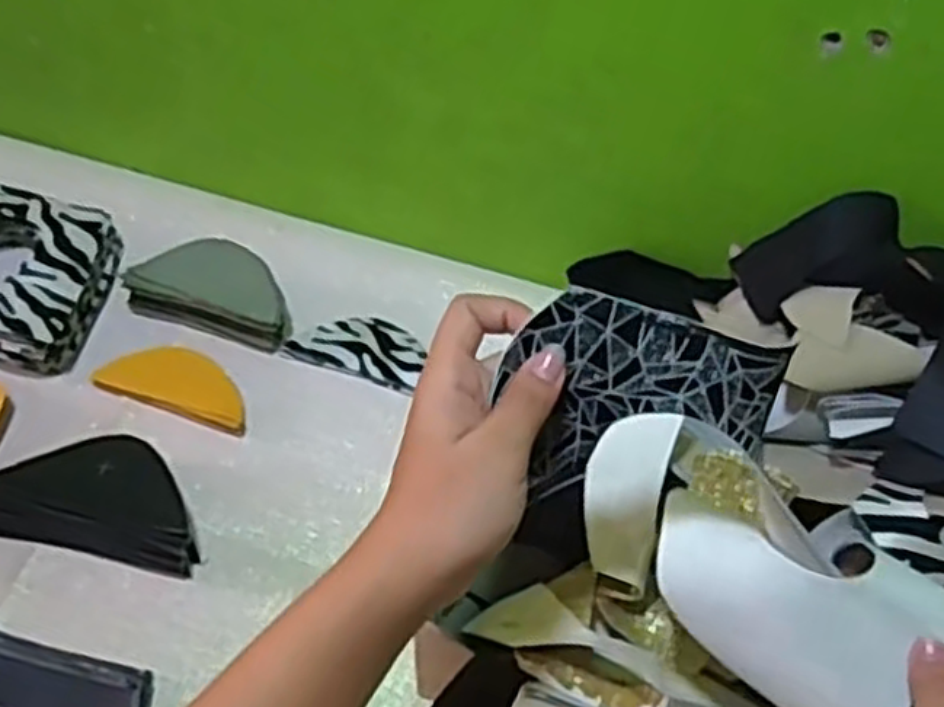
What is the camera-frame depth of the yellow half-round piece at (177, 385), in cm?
68.7
